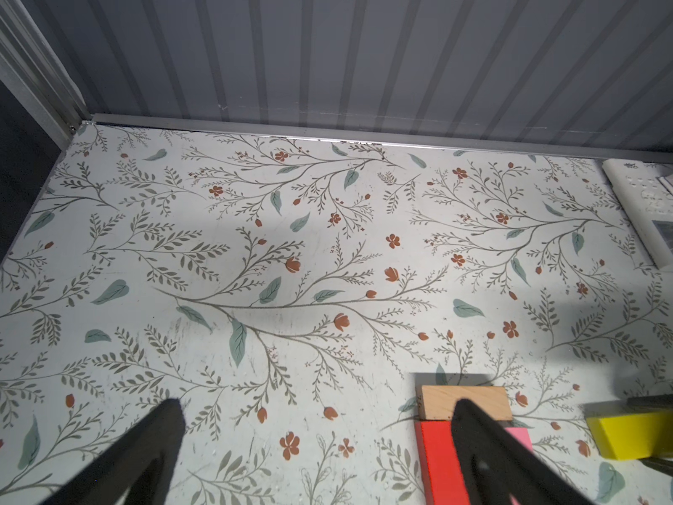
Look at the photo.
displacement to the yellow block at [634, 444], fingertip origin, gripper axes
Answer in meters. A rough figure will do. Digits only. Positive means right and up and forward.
[0.26, -0.15, 0.08]

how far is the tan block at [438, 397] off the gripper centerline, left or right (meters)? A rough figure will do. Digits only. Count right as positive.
0.10

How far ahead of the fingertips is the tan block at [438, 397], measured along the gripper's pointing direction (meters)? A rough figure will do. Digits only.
0.10

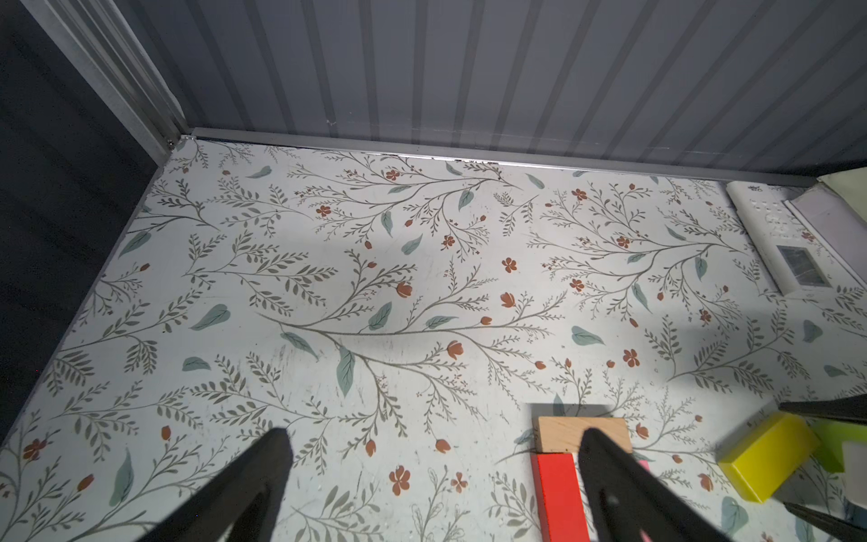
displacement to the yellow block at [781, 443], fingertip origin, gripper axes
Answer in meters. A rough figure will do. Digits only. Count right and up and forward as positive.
[0.29, -0.15, 0.10]

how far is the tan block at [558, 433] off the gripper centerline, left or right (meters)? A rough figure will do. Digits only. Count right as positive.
0.10

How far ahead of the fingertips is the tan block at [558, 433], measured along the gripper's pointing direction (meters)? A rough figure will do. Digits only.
0.10

